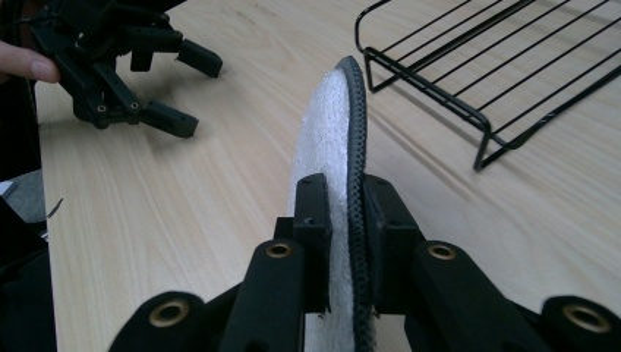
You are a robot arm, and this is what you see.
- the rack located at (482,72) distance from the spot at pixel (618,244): 147 millimeters
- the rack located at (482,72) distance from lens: 248 millimeters
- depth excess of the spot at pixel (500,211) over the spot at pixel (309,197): 93 millimeters
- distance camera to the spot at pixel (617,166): 181 millimeters
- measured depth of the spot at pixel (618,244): 159 millimeters
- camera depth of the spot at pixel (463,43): 272 millimeters
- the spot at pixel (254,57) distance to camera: 332 millimeters
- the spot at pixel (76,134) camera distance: 328 millimeters
